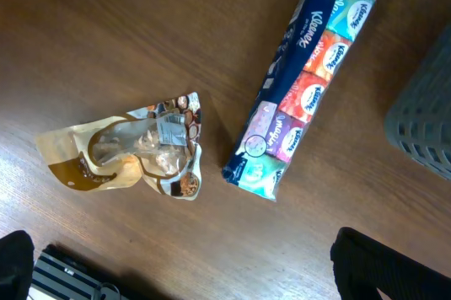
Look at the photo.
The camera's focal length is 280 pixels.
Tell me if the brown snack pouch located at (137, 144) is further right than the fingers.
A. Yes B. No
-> B
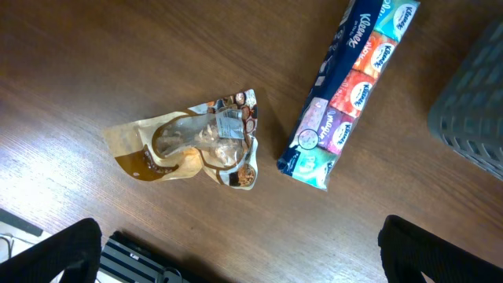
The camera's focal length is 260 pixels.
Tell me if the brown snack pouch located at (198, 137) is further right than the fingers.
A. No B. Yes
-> A
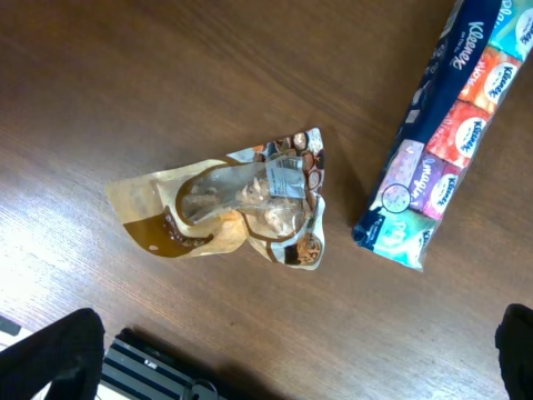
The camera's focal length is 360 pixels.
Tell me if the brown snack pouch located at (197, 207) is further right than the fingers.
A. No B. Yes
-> A
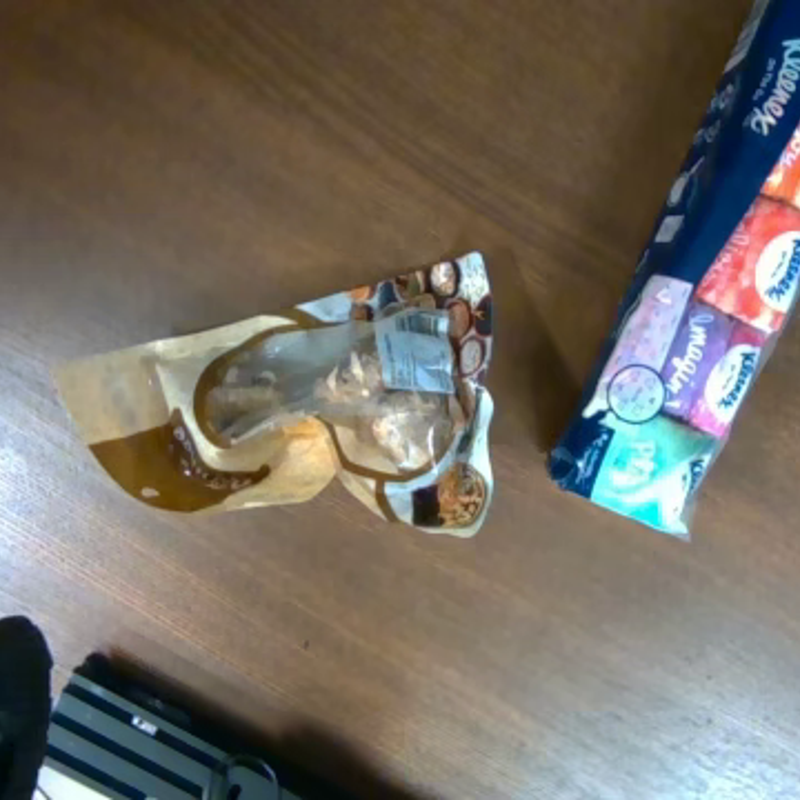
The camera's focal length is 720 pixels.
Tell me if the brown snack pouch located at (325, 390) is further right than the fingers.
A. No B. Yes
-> A
